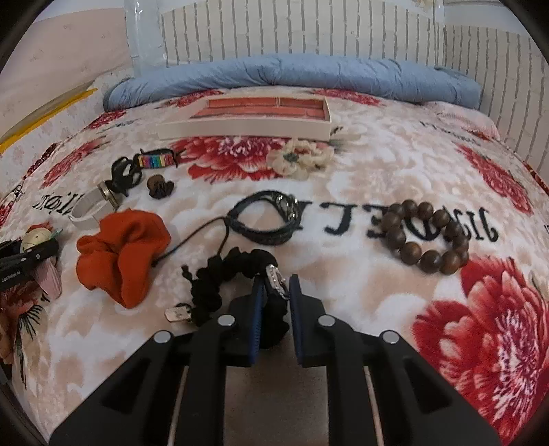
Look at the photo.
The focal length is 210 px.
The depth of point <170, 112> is 53 cm.
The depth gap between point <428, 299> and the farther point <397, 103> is 53 cm.
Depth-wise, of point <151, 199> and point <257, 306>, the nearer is point <257, 306>.
